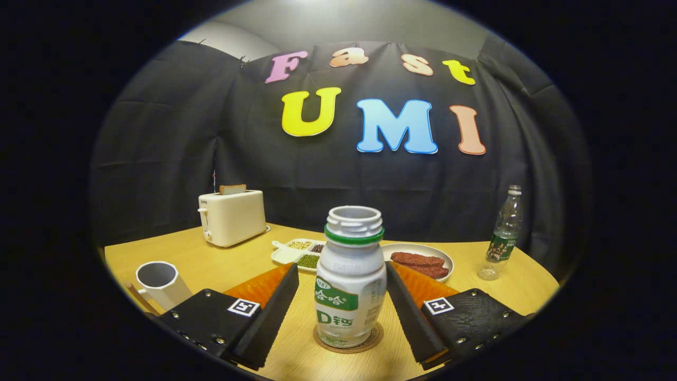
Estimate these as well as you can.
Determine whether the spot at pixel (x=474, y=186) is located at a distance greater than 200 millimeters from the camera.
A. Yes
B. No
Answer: A
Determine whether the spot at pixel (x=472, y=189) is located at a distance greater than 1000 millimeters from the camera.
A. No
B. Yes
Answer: A
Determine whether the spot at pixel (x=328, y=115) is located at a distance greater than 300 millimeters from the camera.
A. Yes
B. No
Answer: A
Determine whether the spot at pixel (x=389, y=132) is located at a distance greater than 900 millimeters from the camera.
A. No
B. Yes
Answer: A
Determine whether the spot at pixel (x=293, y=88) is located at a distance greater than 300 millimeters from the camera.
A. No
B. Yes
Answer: B
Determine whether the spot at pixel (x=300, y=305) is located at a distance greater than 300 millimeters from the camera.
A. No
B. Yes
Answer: A
